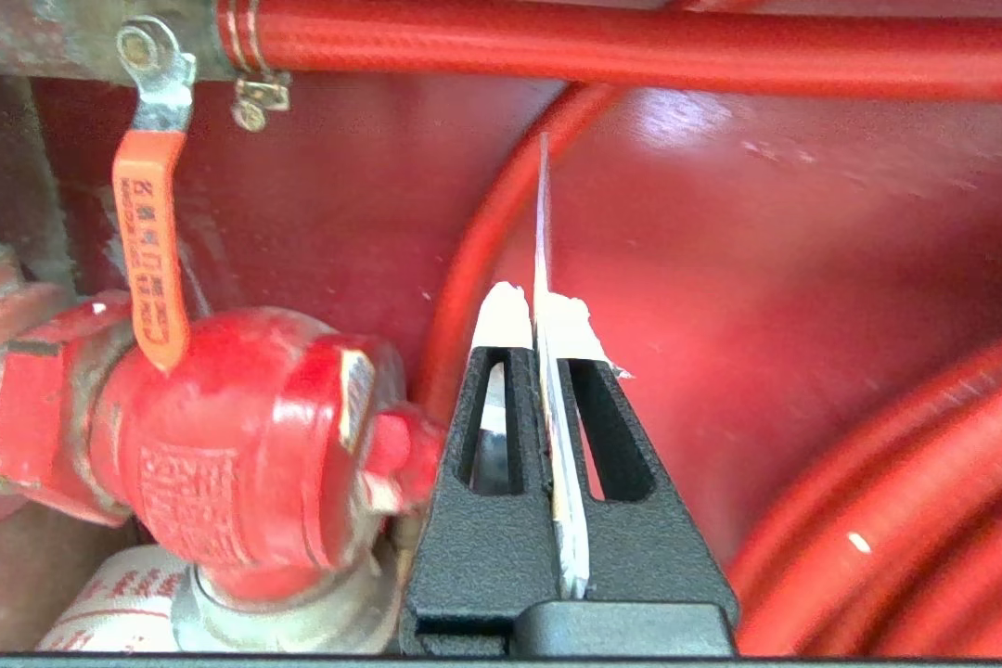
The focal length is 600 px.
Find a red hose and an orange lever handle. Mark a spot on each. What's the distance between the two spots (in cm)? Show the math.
Red hose: at (917, 58), depth ≈ 16.6 cm
Orange lever handle: at (149, 149), depth ≈ 16.6 cm
Offset in the image plane ≈ 21.6 cm
Depth offset = 16.6 - 16.6 = 0.0 cm
Straight-line distance = √(offset in the image plane² + depth offset²) = √(21.6² + 0.0²) = 21.6 cm
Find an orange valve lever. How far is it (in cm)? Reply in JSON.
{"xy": [162, 68], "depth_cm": 16.7}
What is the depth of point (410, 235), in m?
0.28
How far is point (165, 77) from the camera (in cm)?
16.8
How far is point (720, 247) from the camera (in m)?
0.26
